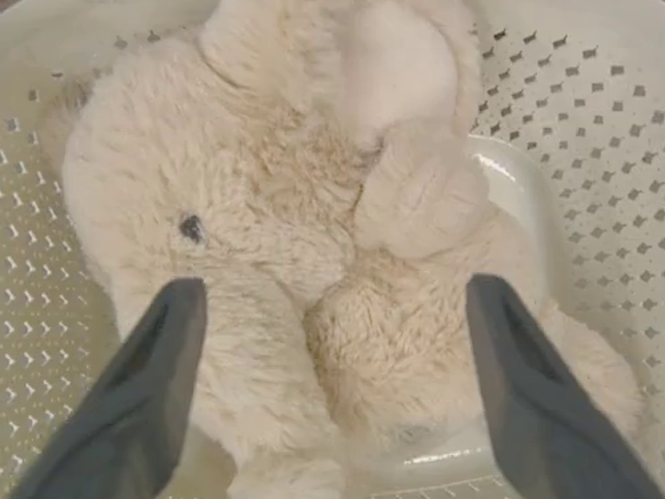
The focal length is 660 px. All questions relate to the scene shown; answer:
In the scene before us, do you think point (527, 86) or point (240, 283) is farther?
point (527, 86)

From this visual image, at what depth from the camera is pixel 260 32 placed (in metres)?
0.193

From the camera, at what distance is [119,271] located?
0.218 meters

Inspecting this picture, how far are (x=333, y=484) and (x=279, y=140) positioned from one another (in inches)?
4.48

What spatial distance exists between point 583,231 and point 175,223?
0.226m

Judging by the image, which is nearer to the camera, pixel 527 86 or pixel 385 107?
pixel 385 107

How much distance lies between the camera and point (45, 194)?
0.903 feet

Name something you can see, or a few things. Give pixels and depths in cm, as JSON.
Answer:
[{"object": "plush", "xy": [256, 167], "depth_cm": 20.2}]

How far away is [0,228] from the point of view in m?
0.246

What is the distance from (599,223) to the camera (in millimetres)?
327

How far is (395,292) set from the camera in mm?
234

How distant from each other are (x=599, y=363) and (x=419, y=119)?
0.458ft

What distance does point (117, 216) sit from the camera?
21.3 centimetres

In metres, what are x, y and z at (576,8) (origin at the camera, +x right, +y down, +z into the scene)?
(0.092, -0.092, 0.245)

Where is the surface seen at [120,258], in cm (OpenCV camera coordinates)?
(-7.1, 0.3, 21.6)

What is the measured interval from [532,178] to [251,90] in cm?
21.0

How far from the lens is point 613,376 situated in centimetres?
27.9

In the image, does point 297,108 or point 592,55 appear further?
point 592,55
